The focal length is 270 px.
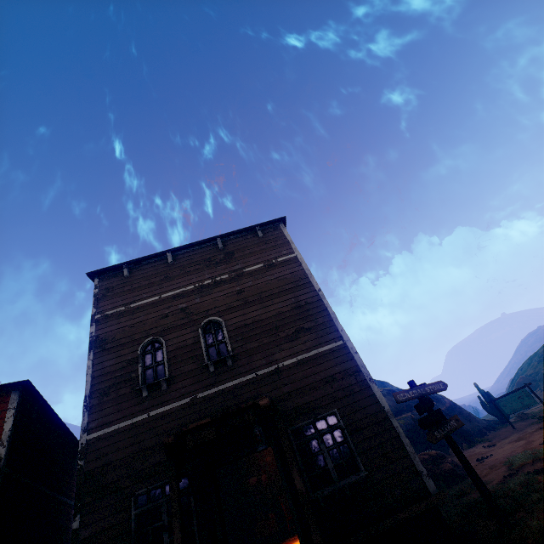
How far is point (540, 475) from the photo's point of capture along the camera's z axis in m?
8.04

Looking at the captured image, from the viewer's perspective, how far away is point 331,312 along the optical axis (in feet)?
30.2

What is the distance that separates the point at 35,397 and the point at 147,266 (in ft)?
18.0

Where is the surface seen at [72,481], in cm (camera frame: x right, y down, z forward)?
(-881, 926, 1202)

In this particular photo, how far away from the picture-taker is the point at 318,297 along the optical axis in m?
9.65

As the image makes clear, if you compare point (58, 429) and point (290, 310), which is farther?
point (58, 429)

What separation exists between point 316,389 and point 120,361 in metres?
6.19

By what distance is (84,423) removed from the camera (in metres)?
7.57

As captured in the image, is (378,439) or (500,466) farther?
(500,466)

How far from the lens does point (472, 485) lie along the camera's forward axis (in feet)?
33.5

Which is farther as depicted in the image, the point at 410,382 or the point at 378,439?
the point at 410,382

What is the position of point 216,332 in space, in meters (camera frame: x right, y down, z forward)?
(-2.70, 2.95, 13.20)

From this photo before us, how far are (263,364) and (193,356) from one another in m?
2.27

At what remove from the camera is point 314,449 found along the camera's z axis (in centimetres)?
1237

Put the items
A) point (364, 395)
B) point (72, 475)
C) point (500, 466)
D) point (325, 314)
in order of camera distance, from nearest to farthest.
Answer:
point (364, 395), point (325, 314), point (500, 466), point (72, 475)

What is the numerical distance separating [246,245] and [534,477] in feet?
38.4

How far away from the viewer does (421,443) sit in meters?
21.0

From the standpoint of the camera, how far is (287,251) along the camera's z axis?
11.2 meters

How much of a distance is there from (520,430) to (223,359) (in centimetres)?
2290

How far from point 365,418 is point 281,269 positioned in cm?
564

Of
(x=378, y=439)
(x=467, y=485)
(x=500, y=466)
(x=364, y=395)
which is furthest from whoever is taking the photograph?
(x=500, y=466)

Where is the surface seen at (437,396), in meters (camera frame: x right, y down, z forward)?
(17.21, 12.96, 28.31)

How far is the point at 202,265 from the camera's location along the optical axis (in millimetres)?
11000
